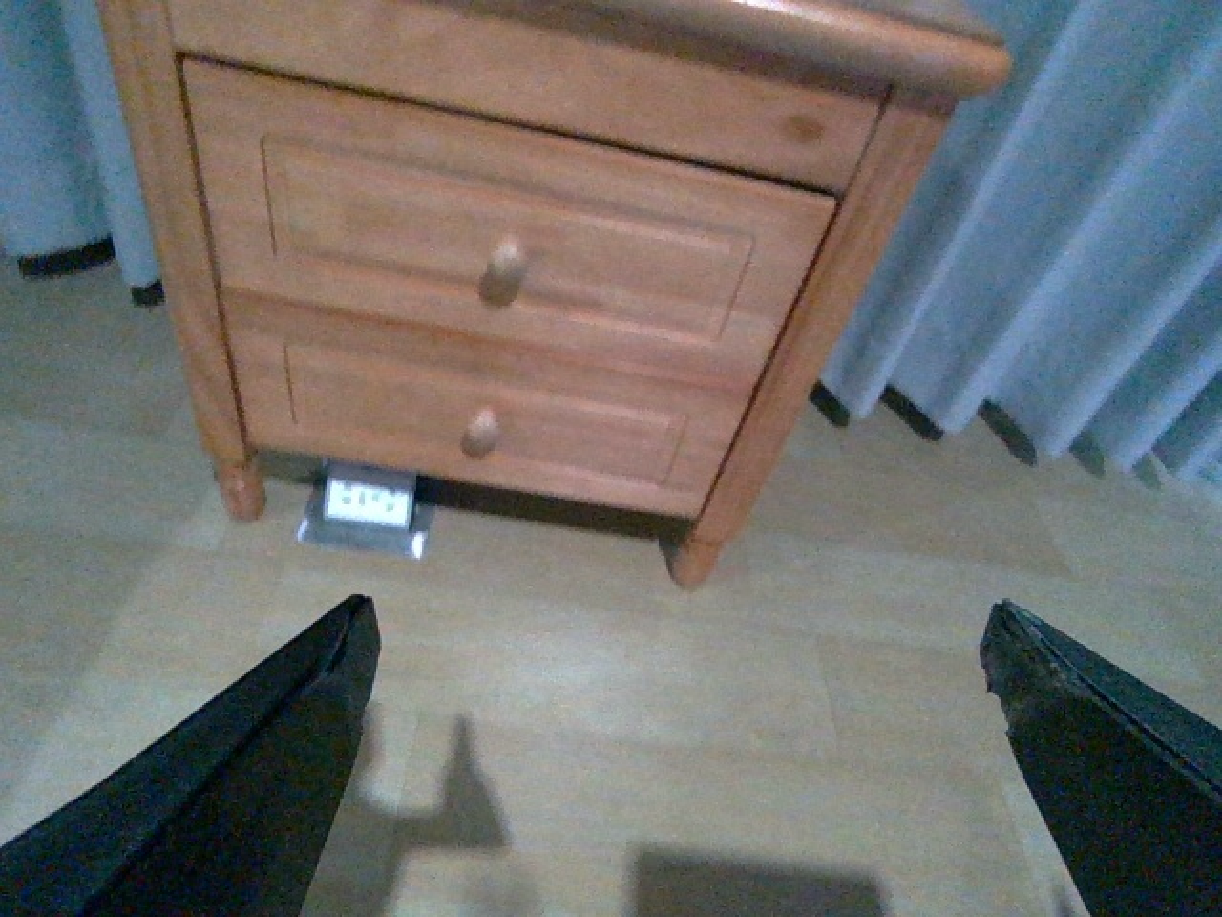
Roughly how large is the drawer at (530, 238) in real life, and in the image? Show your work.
True size ≈ 36.0 cm
Edges: (202, 172), (796, 292)
Apparent size = sqrt((796 - 202)^2 + (292 - 172)^2) = 606 px
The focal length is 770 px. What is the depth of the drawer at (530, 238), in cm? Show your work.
Depth = focal length * true size / apparent size = 770 * 36.0 / 606 = 45.7 cm
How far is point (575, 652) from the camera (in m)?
0.662
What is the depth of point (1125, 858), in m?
0.078
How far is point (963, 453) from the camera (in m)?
0.972
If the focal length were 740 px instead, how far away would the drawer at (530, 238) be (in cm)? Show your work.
Depth = focal length * true size / apparent size = 740 * 36.0 / 606 = 44.0 cm
